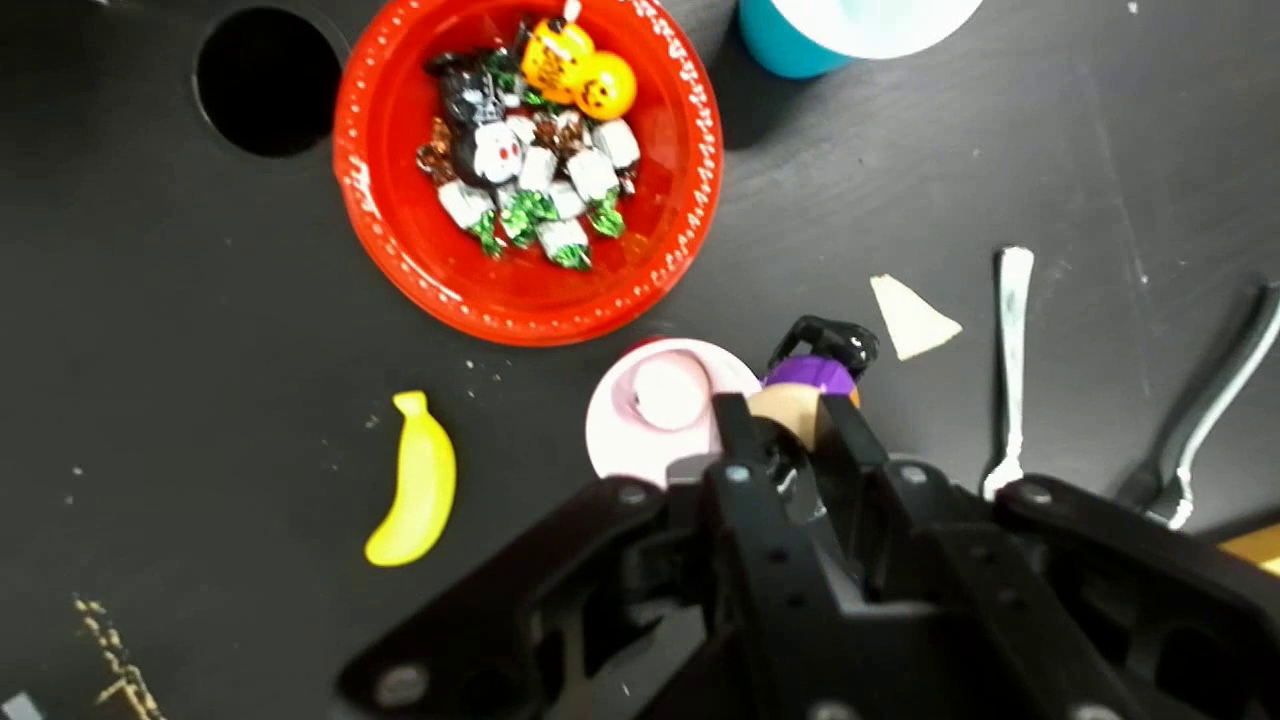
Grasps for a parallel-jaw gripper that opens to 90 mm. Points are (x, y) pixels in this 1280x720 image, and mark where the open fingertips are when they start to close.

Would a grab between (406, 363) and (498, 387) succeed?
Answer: No

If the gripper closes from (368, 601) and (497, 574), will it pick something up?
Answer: No

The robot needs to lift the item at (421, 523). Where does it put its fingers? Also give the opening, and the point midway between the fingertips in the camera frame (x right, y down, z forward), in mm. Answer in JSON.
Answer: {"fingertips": [[385, 469], [477, 488]], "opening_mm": 50, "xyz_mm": [-116, 64, 401]}

